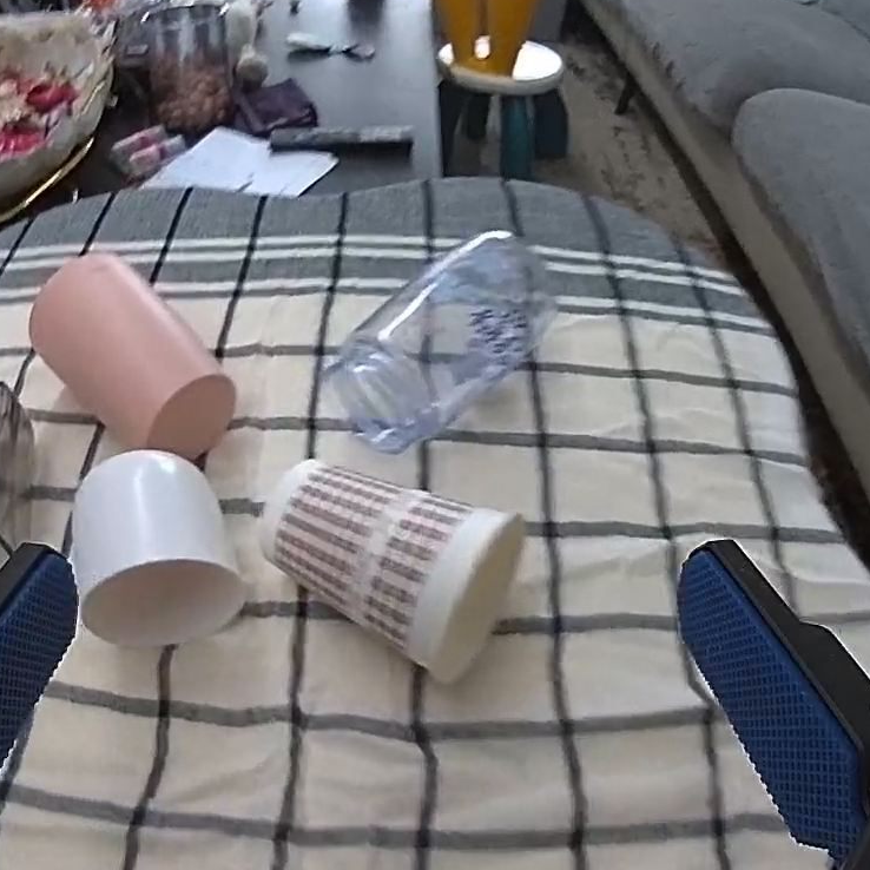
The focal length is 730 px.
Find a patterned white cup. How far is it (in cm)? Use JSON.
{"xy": [396, 564], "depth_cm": 25.2}
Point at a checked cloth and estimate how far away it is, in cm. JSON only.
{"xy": [367, 805], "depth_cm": 23.5}
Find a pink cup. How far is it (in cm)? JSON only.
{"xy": [131, 351], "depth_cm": 33.3}
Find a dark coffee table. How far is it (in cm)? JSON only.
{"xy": [367, 4], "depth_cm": 122.2}
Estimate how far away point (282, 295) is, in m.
0.453
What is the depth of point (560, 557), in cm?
31.7
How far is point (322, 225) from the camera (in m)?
0.505
